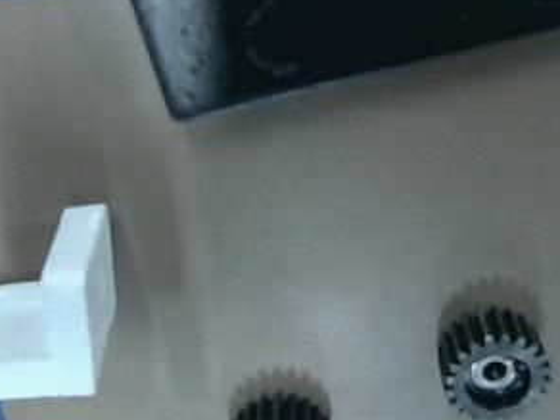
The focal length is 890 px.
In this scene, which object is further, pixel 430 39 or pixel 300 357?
pixel 300 357

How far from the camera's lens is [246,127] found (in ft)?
0.543

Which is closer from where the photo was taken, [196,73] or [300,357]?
[196,73]

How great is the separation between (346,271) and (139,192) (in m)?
0.043

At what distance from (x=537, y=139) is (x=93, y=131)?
0.083m

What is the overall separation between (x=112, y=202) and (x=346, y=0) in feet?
0.199

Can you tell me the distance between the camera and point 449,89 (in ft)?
0.530

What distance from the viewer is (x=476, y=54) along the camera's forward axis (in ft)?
0.519

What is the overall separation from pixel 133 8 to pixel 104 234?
44mm

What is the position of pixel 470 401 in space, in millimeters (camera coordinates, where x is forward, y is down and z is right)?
(184, 40, 40)

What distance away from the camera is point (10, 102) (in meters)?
0.164

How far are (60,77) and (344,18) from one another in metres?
0.053

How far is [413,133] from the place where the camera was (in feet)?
0.542

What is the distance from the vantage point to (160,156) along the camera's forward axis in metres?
0.168

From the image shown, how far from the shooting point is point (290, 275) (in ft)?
0.588

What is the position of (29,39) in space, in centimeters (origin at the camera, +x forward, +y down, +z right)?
(15.9, -3.0, -4.4)

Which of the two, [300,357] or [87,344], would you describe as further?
[300,357]

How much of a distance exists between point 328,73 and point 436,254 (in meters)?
0.047

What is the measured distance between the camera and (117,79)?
0.162 m

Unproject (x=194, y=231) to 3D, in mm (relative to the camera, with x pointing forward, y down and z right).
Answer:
(175, 4, -16)

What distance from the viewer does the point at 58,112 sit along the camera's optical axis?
0.541ft
